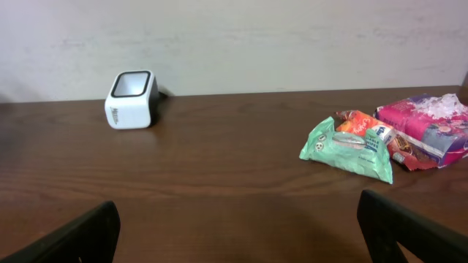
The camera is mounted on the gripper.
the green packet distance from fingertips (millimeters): 292
